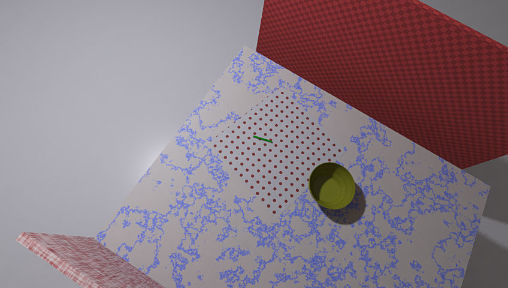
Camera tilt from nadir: 20 deg
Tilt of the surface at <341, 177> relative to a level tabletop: 59 deg
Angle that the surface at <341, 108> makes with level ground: 0 deg
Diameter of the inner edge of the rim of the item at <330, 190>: 6.7 in
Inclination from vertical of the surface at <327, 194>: 90 deg
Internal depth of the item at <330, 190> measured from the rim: 2.8 in
